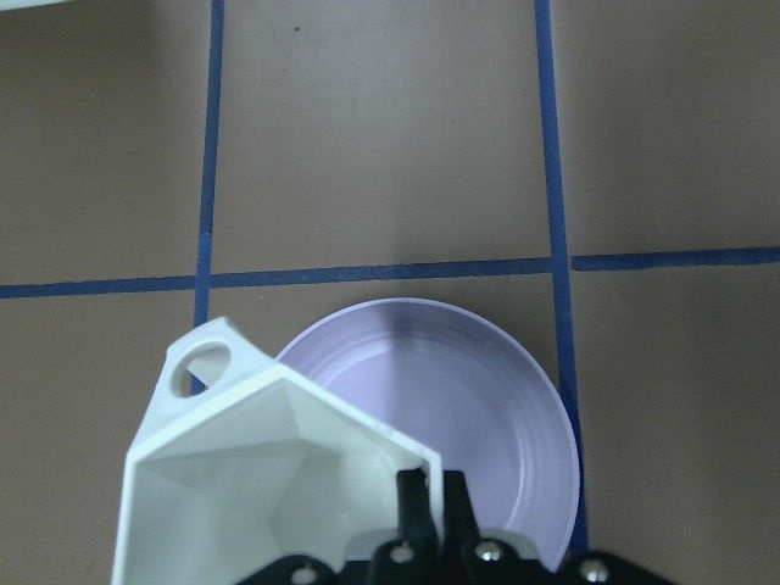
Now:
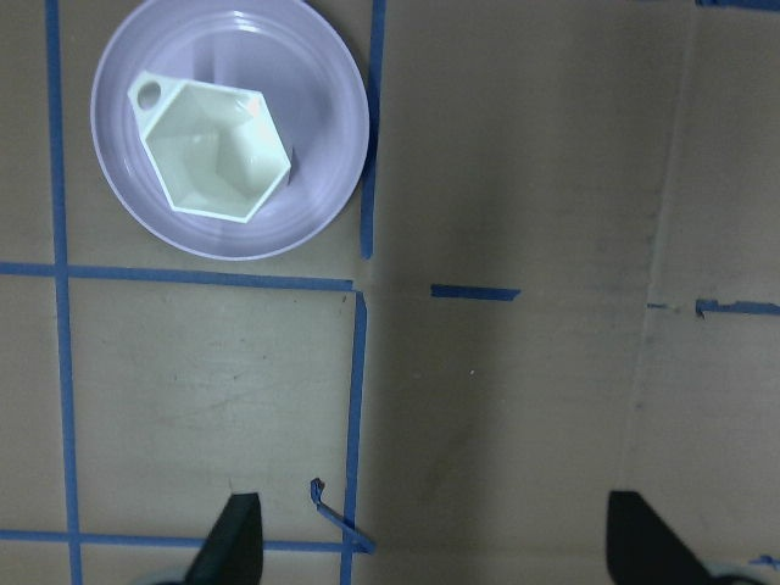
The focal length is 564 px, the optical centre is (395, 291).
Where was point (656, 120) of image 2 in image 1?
out of view
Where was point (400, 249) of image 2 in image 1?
out of view
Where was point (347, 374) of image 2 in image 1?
out of view
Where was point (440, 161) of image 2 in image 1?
[676, 492]
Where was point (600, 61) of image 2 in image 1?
out of view
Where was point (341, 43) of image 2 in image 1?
[531, 361]
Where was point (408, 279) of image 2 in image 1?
out of view
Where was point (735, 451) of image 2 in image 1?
out of view
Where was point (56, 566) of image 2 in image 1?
out of view
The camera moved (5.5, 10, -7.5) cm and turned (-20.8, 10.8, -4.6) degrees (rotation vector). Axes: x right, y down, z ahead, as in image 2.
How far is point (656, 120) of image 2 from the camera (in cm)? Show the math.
In image 1: out of view, so can't triangulate
Depth by eye ≈ 44.2 cm
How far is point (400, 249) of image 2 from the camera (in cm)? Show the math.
In image 1: out of view, so can't triangulate
Depth by eye ≈ 45.5 cm
